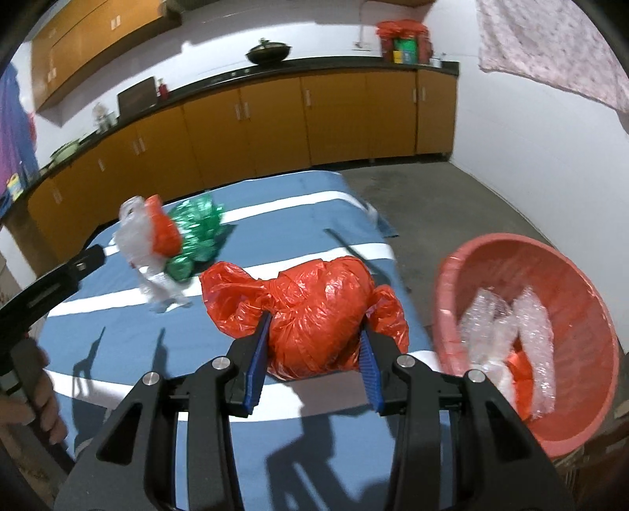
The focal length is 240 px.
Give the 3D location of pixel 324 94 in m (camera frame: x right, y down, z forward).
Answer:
(0.064, -0.991, 1.256)

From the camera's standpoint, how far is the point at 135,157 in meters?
1.237

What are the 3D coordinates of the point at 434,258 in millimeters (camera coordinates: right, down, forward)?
(496, 11, 920)

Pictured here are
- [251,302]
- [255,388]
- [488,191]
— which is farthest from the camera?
[488,191]

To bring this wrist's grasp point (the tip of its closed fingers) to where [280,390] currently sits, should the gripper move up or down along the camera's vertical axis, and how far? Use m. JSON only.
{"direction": "down", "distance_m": 0.059}

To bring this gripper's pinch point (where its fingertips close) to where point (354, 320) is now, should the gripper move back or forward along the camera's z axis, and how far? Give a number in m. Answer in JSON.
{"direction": "back", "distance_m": 0.034}

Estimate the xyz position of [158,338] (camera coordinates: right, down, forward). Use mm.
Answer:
(-153, 81, 191)

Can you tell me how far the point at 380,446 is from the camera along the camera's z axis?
0.112 m

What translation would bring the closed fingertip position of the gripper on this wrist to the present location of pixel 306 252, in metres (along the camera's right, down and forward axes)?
(-0.009, -0.040, 0.131)

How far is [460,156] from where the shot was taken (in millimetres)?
1527

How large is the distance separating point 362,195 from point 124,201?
174.9 cm

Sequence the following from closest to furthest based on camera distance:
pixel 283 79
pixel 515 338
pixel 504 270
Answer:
1. pixel 515 338
2. pixel 504 270
3. pixel 283 79

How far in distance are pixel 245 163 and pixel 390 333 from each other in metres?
1.593

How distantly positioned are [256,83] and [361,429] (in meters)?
1.571

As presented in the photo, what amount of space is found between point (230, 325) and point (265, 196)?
28.9cm

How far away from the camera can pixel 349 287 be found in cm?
9.8

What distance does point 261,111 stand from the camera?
4.158 ft

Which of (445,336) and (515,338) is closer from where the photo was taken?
(445,336)

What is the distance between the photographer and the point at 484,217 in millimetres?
1091

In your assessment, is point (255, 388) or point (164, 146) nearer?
point (255, 388)

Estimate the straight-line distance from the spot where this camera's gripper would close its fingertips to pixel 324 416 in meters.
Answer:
0.069

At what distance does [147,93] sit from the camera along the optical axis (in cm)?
129.8

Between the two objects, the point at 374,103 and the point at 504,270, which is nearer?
the point at 504,270

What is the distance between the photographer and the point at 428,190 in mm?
1347

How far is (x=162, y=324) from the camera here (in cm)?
20.5

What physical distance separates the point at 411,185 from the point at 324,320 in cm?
151.4

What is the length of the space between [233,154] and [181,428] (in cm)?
157.3
